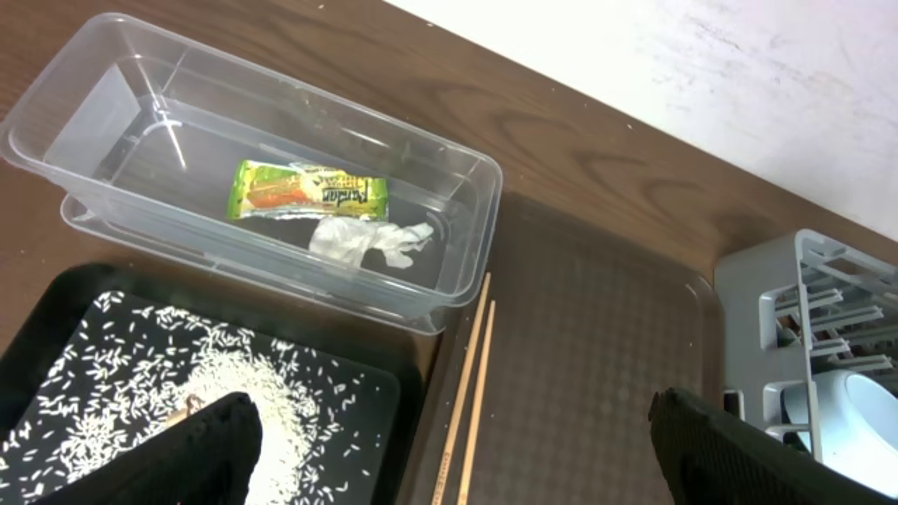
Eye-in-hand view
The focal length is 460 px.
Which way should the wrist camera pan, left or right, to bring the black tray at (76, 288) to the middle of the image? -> Left
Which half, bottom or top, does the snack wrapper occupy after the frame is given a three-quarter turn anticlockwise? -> Top
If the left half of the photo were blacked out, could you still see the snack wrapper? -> No
